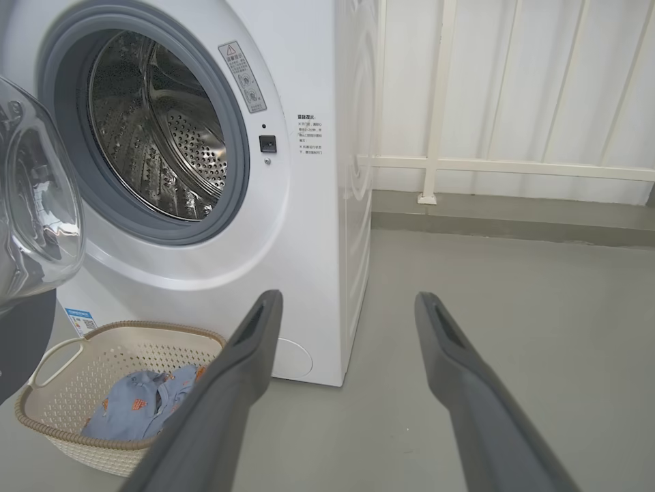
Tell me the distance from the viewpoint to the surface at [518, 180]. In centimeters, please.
126.3 cm

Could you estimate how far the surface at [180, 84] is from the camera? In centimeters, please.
70.7 cm

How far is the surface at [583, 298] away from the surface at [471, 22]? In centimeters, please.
86.3 cm

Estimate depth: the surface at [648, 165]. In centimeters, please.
107.9 cm

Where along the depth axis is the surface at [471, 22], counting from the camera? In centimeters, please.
100.9 cm

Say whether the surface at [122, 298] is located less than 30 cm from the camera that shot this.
no

